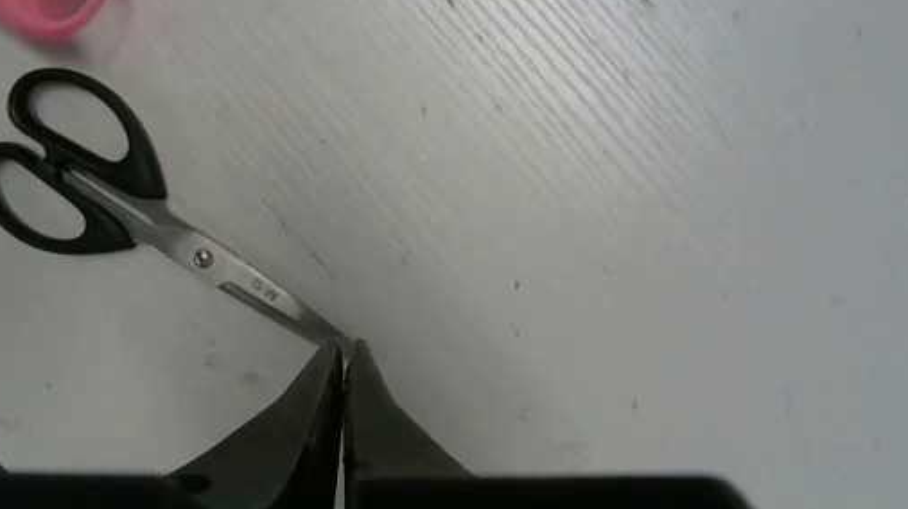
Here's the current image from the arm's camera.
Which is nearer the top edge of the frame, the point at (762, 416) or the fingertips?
the fingertips

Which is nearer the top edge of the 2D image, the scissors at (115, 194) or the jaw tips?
the scissors at (115, 194)

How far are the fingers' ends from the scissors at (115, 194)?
14.1 centimetres

